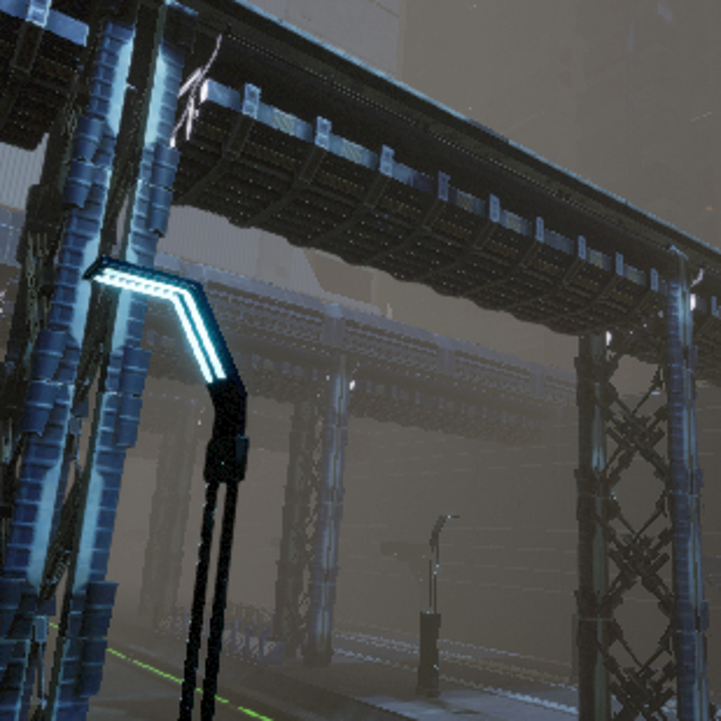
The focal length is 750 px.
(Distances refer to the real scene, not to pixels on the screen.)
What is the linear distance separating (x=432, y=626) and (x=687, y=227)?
35.9 m

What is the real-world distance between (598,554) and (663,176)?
1493 inches

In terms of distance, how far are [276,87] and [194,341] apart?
8.81 metres

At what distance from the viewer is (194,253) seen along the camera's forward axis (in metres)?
55.3

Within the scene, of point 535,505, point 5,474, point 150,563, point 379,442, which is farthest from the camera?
point 379,442

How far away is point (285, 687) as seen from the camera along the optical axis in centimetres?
2542

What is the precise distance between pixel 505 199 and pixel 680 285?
6.11m

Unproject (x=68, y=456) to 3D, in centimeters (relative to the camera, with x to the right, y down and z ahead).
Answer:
(-453, 149, 1175)

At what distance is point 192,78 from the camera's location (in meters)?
12.1

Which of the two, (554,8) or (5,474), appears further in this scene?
(554,8)

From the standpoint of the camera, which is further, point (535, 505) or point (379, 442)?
point (379, 442)

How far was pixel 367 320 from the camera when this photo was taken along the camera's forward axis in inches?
1228

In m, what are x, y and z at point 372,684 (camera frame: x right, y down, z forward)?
(0.42, 10.88, 25.09)

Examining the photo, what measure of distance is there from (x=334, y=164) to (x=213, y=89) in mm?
2626

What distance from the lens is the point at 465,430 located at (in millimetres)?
35386

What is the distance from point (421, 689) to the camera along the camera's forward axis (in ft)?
77.0

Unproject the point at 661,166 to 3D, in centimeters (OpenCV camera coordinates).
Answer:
(2020, -1297, 4952)

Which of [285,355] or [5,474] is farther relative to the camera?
[285,355]

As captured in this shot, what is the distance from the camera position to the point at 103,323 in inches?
441

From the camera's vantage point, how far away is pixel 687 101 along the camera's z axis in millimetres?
52154

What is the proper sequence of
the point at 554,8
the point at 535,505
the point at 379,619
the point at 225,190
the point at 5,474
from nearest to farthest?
1. the point at 5,474
2. the point at 225,190
3. the point at 535,505
4. the point at 379,619
5. the point at 554,8

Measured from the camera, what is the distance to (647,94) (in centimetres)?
5125

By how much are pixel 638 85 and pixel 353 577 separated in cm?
3887
